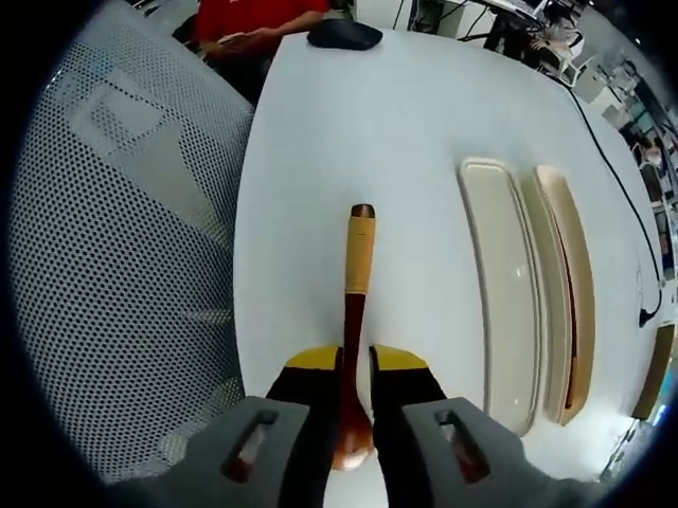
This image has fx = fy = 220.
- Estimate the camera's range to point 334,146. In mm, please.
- Approx. 159 mm
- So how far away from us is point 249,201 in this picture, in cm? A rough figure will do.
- Approx. 15 cm
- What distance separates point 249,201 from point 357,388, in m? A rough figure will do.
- Approx. 0.15 m
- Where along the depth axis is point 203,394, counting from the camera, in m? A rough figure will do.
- Approx. 0.11 m
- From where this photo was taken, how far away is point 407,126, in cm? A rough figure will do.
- Approx. 17 cm
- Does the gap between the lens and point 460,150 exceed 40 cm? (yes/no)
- No
